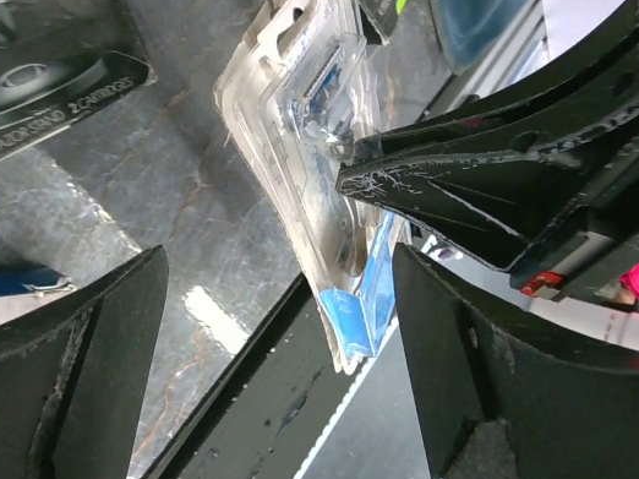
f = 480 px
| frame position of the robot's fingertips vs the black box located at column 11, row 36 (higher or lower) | Lower. |
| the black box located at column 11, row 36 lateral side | Left. |
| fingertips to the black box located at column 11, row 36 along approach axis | 7cm. |
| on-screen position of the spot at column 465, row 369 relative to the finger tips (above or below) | Below. |
